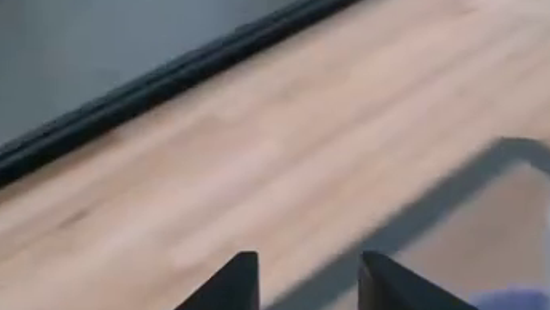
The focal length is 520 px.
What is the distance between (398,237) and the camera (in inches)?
14.21

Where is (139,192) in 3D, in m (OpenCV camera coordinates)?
(-0.104, 0.029, 0.395)

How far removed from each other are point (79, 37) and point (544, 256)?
1911mm

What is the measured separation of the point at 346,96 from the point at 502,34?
0.180 metres

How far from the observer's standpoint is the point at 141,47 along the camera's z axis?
6.226 feet

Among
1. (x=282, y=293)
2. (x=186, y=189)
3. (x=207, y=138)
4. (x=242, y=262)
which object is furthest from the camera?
(x=207, y=138)

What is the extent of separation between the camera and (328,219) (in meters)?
0.374

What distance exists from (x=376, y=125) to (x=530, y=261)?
0.158m

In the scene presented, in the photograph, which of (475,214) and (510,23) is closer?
(475,214)

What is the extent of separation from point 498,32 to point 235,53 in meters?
0.256

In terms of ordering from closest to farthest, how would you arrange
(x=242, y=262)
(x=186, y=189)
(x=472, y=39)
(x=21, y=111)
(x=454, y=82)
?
1. (x=242, y=262)
2. (x=186, y=189)
3. (x=454, y=82)
4. (x=472, y=39)
5. (x=21, y=111)

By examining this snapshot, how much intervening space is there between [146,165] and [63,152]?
7.2 centimetres

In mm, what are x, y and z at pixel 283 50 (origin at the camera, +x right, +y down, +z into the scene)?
(8, -100, 509)

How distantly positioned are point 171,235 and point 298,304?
4.11 inches

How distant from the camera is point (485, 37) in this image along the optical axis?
51.1 centimetres

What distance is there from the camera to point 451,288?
33.4 centimetres

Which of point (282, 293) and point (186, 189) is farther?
point (186, 189)

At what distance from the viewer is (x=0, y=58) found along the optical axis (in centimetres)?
187.9

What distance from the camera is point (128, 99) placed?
0.442m

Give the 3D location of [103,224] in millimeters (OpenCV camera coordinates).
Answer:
(-127, 52, 376)

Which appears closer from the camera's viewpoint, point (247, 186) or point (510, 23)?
point (247, 186)

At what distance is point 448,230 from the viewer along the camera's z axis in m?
0.364

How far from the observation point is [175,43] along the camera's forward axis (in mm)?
1900
